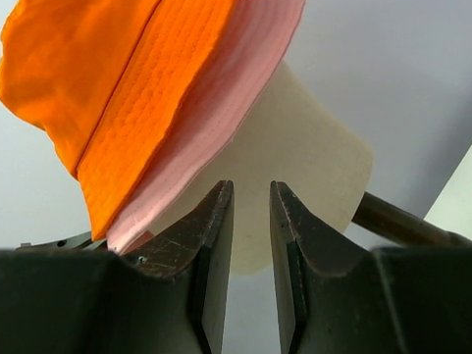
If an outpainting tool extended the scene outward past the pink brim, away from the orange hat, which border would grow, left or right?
right
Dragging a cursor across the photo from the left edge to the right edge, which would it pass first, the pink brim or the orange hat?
the orange hat
